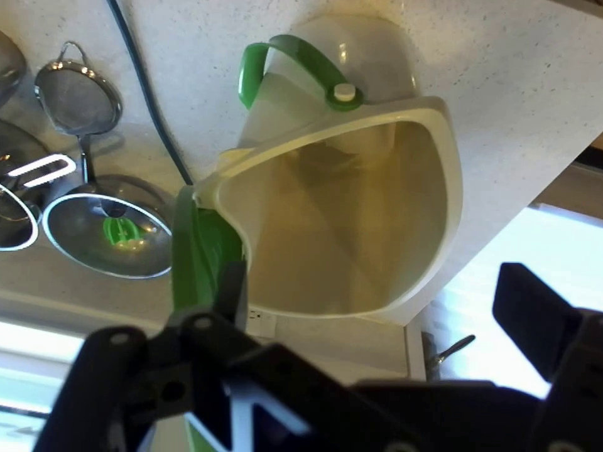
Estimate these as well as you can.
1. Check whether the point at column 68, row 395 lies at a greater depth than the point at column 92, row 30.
No
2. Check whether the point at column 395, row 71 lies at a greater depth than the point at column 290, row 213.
No
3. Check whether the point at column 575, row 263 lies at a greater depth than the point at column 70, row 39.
Yes
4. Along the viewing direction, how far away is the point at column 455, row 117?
55.8 centimetres
